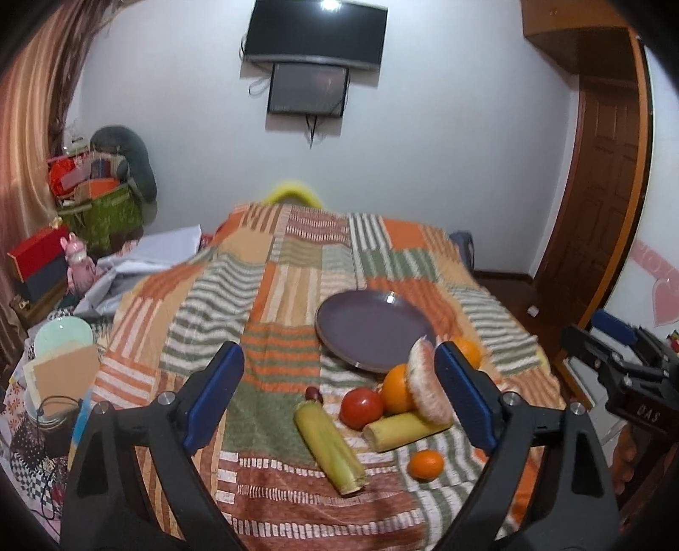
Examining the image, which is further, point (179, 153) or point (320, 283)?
point (179, 153)

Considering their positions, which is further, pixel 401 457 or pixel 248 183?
pixel 248 183

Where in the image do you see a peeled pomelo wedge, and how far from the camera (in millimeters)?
[427, 390], 240 millimeters

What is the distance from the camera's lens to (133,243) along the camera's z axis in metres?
0.805

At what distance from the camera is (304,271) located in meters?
0.538

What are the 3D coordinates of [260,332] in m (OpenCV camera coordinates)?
(-0.118, 0.087, 0.364)

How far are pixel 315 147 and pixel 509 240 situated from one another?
1609mm

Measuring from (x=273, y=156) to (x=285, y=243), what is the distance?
3.044ft

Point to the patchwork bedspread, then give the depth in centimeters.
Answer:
(276,297), 43.6 centimeters

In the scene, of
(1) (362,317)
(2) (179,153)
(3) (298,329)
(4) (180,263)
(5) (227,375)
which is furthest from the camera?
(2) (179,153)

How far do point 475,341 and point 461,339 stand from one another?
9.8 centimetres

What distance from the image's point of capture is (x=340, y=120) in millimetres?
1237

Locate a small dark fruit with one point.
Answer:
[313, 393]

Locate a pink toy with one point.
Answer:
[79,263]

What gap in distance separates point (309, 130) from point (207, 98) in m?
0.627

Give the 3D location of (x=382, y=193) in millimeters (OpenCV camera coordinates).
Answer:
(243, -470, 1482)

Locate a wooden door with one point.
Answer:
[603, 191]

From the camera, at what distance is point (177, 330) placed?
315 mm

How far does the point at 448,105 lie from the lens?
1225 mm

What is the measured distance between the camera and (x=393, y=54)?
1.050 metres

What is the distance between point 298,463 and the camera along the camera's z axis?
0.663ft

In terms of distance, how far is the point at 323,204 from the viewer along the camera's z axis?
1476 millimetres

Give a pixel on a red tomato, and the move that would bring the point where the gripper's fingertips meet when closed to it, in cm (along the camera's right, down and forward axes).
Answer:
(361, 408), offset (2.2, 10.9, 12.0)
